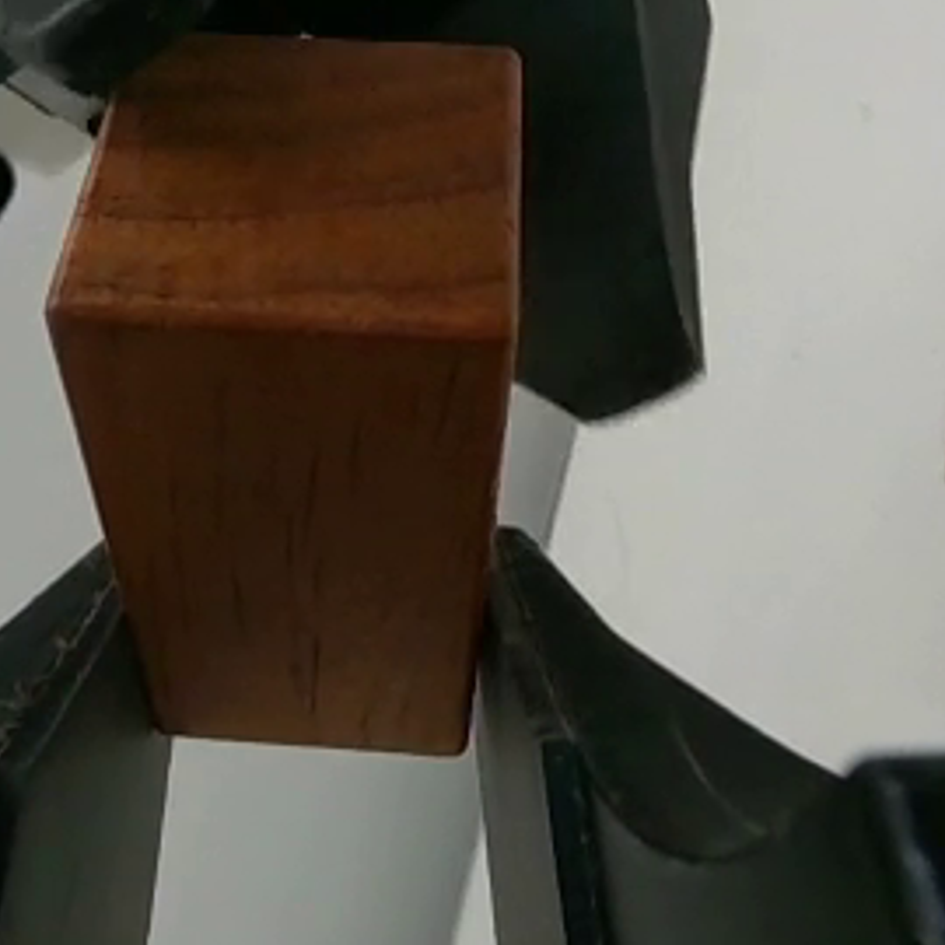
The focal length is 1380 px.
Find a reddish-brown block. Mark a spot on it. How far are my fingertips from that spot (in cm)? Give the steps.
Where the fingertips would meet: pixel (322, 544), depth ~ 14.9 cm
Reddish-brown block: pixel (281, 316), depth ~ 8.2 cm
Forward = object depth - fingertip depth = 8.2 - 14.9 = -6.7 cm
Right of the fingertips ~ 0.1 cm
Down from the fingertips ~ -2.2 cm
Total distance = sqrt(forward**2 + right**2 + down**2) = sqrt((-6.7)**2 + 0.1**2 + (-2.2)**2) = 7.1 cm
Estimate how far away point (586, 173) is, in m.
0.134
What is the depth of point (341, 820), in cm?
81.9
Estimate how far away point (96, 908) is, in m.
0.100
